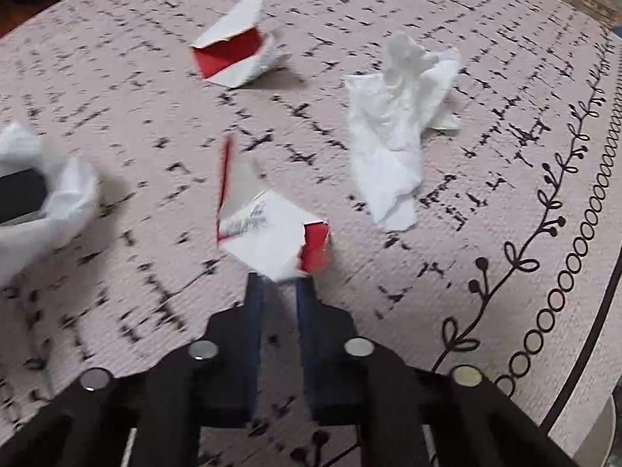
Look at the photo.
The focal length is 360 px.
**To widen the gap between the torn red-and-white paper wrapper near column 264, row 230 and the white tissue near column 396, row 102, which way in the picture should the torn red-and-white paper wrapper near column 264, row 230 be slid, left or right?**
Left

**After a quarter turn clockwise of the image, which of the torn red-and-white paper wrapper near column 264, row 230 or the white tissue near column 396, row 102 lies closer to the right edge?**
The white tissue

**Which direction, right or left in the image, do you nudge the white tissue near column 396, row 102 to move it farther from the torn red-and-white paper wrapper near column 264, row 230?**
Right

